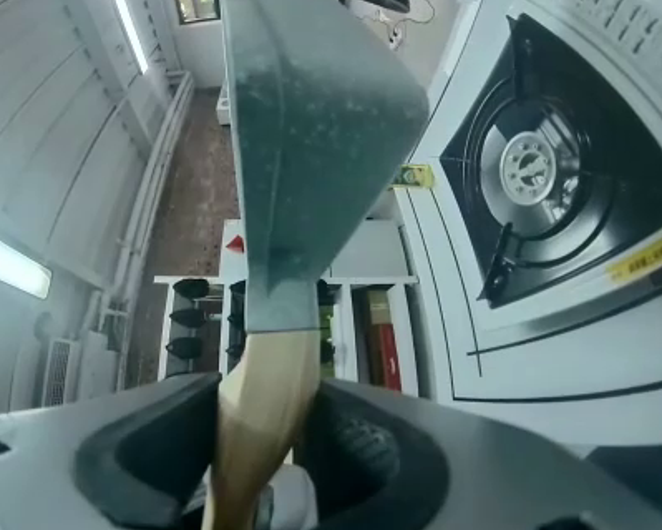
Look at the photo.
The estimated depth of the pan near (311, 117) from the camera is 7.8 cm.
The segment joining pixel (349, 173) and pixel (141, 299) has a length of 272.4 cm.
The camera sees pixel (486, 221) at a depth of 27.7 cm.
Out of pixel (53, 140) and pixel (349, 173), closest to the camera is pixel (349, 173).
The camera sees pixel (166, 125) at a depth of 242.7 cm.
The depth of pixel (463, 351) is 42.3 cm.
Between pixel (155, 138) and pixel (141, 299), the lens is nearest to pixel (141, 299).
